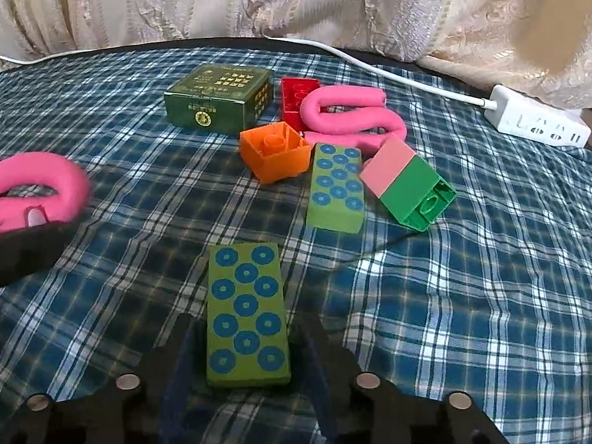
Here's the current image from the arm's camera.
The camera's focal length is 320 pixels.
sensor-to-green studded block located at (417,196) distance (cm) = 14
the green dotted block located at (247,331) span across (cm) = 3
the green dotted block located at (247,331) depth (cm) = 11
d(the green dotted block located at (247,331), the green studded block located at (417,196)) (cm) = 10
